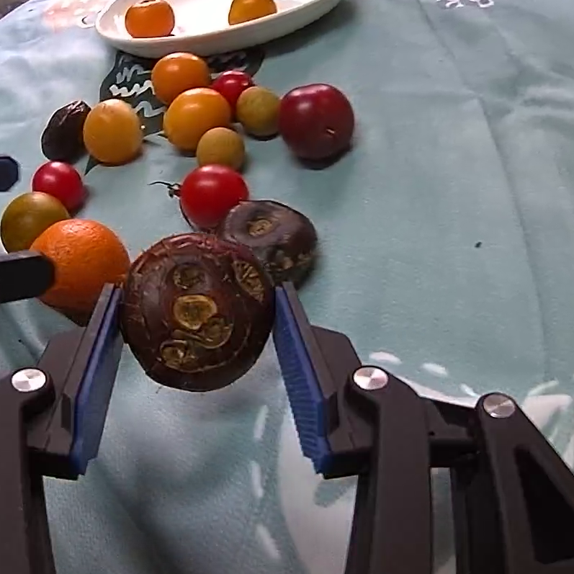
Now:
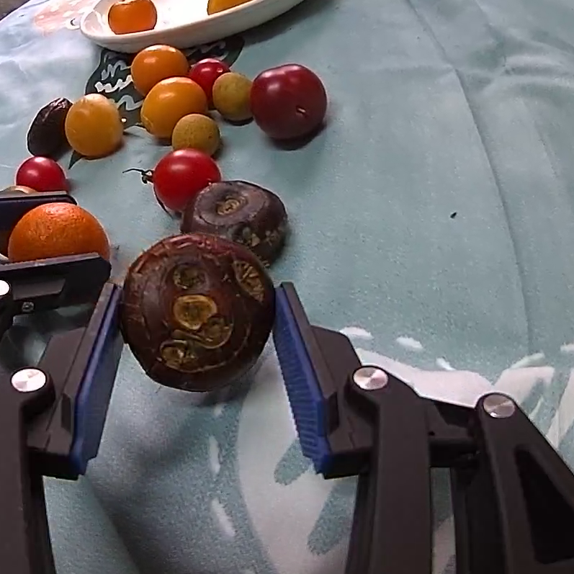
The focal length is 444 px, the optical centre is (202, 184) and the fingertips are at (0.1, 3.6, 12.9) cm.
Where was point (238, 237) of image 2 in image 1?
[273, 258]
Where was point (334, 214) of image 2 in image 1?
[363, 238]
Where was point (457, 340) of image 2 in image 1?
[480, 367]
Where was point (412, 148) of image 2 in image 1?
[436, 175]
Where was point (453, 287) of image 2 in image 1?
[477, 315]
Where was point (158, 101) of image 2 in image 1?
[182, 112]
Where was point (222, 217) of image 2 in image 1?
[254, 238]
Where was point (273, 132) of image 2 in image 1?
[301, 152]
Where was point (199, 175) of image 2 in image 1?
[228, 192]
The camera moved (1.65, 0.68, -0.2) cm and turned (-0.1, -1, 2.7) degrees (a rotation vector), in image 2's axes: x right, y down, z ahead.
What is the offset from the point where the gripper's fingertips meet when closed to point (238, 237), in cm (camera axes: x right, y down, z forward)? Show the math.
Same point in image 1: (273, 258)
Lens distortion: small
Corrected for the turn = (273, 258) rotated by (0.1, 1, -2.7) degrees = (284, 254)
Shift in x = 284 − 238 = 46 px
Pixels from centre = 284 − 202 = 82 px
Depth = (focal length × move right − pixels from centre × move ahead) / shift = (444 × 1.65 − 82 × (-0.2)) / 46 = (732.6 − (-16.4)) / 46 = 749 / 46 = 16.3 cm
Right of the camera = (x − centre x) × depth / focal length = (238 − 202) × 16.3 / 444 = 1.3 cm
Down from the camera = (y − centre y) × depth / focal length = (237 − 184) × 16.3 / 444 = 1.9 cm
Offset = (right, down, depth) − fingertips = (1.3, 1.9, 16.3) − (0.1, 3.6, 12.9) = (1.2, -1.7, 3.4) cm
Is that point where the fingertips would close? no
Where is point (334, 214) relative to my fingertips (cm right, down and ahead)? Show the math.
Same point in image 1: (363, 238)
Lens distortion: too large to triangulate
Depth by eye ≈ 17.6 cm
Right of the camera ≈ 5.4 cm
Down from the camera ≈ 1.2 cm
Offset = (right, down, depth) − fingertips = (5.4, 1.2, 17.6) − (0.1, 3.6, 12.9) = (5.3, -2.4, 4.7) cm
Is that point where the fingertips would close? no
